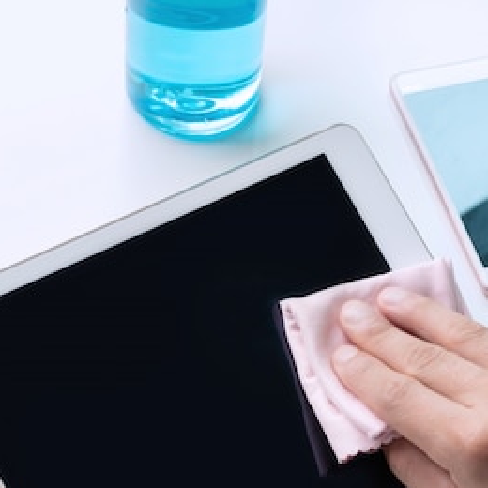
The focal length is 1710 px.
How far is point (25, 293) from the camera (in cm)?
78.8
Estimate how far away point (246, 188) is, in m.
0.822
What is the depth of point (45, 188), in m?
0.841
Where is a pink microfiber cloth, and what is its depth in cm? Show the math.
Position in the image: (329, 336)
Edges: (316, 457), (393, 271)
Apparent size = √((393 - 316)² + (457 - 271)²) = 201 px
Real size ≈ 9.2 cm
Depth = focal length × real size / apparent size = 1710 × 9.2 / 201 = 78.3 cm
